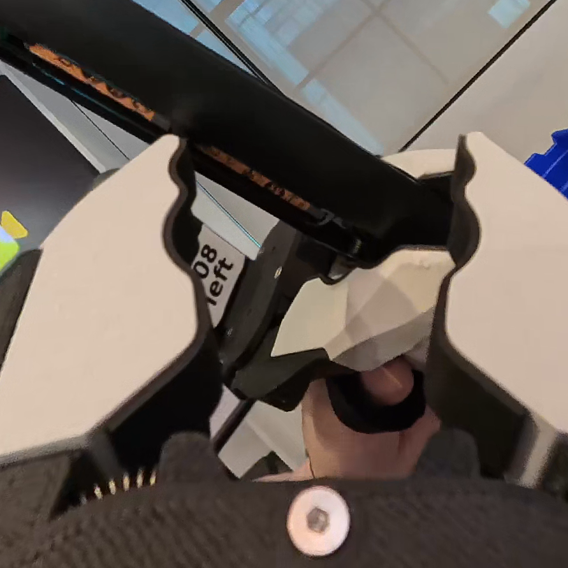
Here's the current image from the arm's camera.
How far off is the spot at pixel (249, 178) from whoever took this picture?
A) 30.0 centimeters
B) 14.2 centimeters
B)
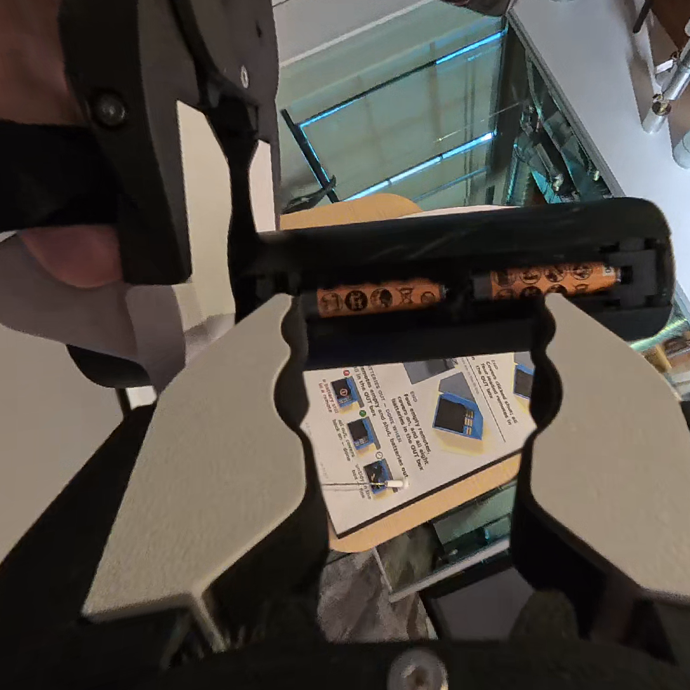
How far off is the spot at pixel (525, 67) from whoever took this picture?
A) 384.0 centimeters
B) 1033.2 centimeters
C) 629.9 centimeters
A)
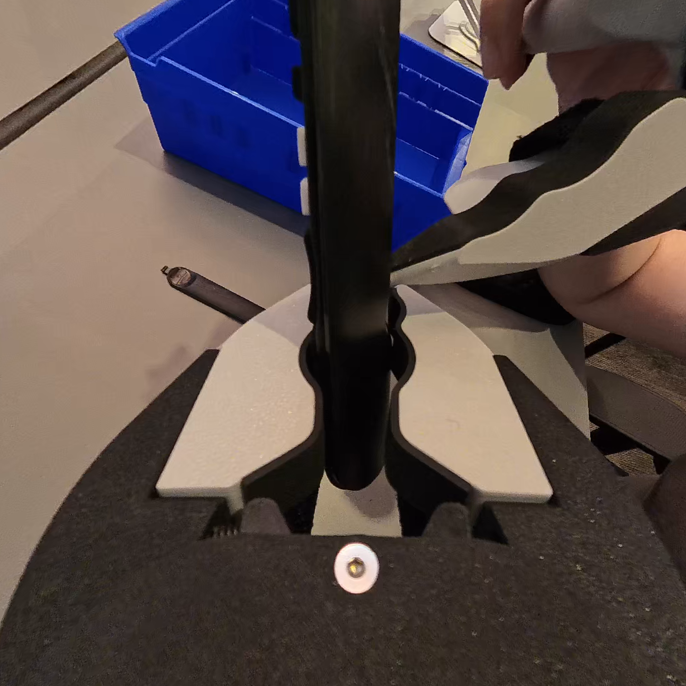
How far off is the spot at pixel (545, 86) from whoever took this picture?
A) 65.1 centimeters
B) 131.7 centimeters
A)
